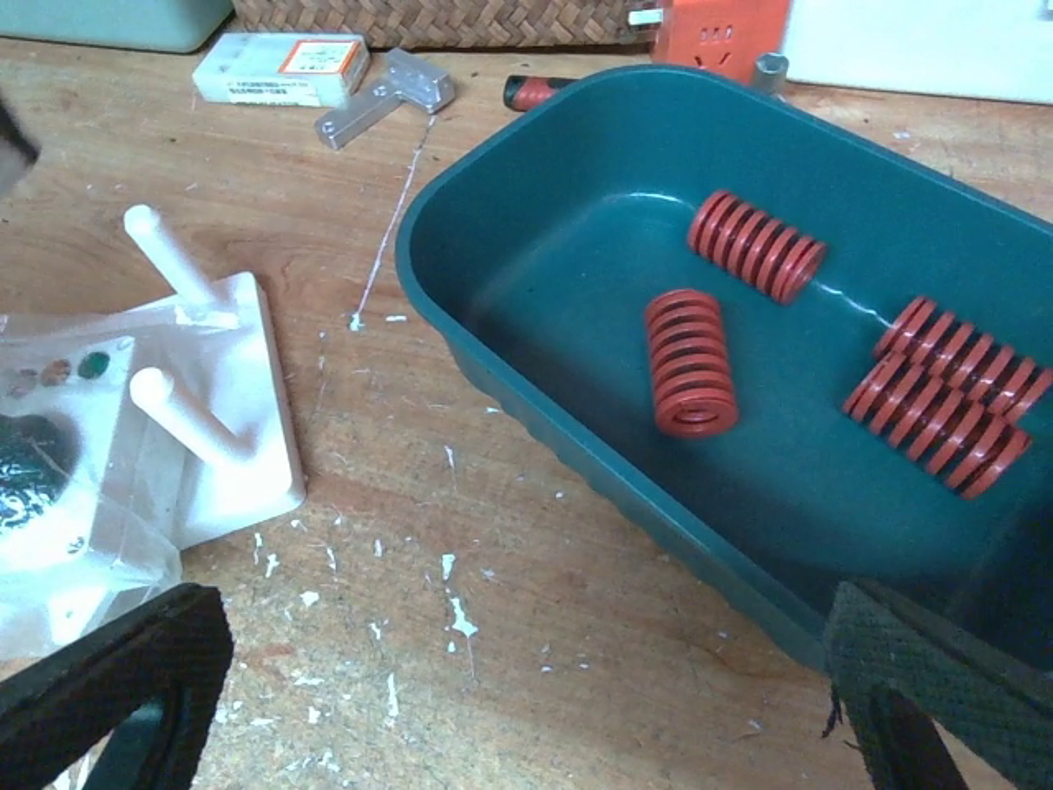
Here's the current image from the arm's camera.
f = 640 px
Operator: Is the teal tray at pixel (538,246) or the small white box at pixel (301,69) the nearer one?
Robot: the teal tray
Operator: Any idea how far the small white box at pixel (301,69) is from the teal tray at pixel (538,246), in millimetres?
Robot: 200 millimetres
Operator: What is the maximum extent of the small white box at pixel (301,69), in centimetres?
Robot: 10.1 centimetres
